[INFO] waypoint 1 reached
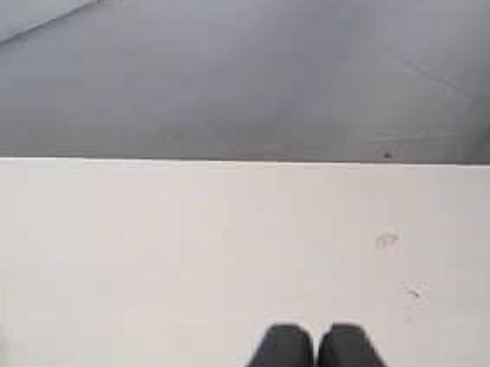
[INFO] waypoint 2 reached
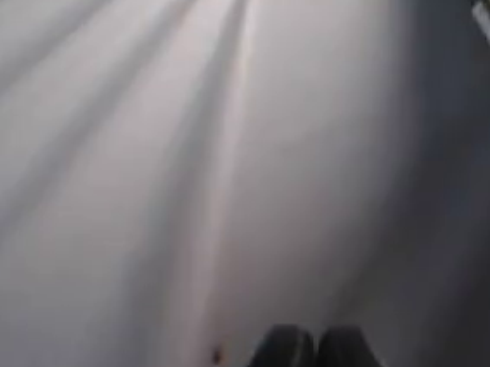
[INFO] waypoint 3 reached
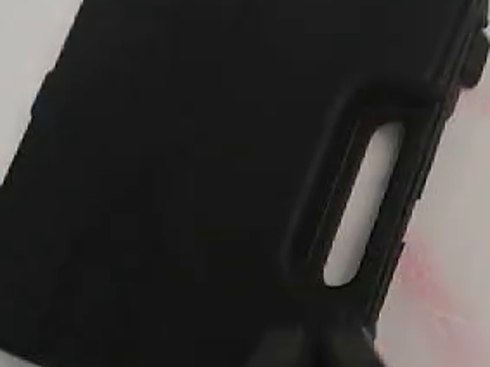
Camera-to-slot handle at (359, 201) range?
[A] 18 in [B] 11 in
A

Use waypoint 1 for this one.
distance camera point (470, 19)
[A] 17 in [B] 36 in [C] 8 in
B

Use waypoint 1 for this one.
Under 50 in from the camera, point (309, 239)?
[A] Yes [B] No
A

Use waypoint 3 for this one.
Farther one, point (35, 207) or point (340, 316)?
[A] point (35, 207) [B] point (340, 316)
A

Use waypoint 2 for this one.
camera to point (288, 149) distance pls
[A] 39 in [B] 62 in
A

